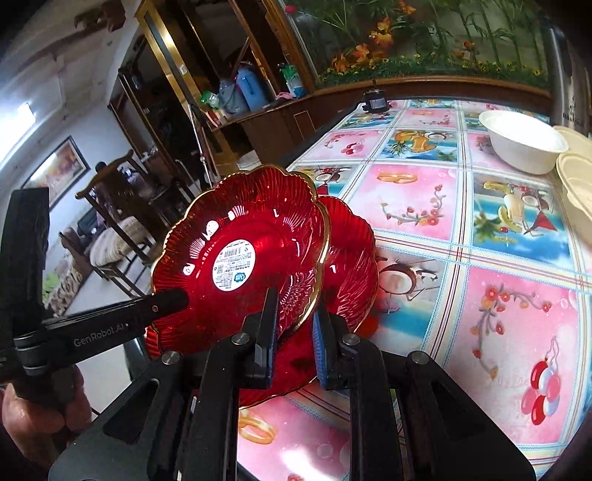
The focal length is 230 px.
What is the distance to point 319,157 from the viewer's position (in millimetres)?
379

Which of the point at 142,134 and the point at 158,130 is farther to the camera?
the point at 142,134

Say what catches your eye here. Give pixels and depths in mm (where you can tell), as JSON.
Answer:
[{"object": "table", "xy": [481, 259], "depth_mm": 138}, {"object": "white bowl", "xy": [522, 143]}]

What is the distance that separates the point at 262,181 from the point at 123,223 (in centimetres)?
143.2

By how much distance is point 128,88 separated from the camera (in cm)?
217.1

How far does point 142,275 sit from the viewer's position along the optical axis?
1.80 metres

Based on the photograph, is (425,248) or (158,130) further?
(158,130)

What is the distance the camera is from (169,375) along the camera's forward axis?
0.06 meters

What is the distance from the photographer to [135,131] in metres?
3.28

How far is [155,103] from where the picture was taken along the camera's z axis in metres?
2.60

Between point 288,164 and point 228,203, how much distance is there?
0.753ft

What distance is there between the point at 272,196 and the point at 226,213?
1.98 inches

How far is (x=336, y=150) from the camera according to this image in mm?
374

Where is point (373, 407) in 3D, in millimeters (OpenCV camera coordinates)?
(21, 44, 46)

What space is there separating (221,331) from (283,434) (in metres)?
0.09

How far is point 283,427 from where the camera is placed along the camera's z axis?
11.0 centimetres

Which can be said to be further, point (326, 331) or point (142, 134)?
point (142, 134)

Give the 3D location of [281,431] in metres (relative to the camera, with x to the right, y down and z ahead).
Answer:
(-0.007, 0.121, 0.108)
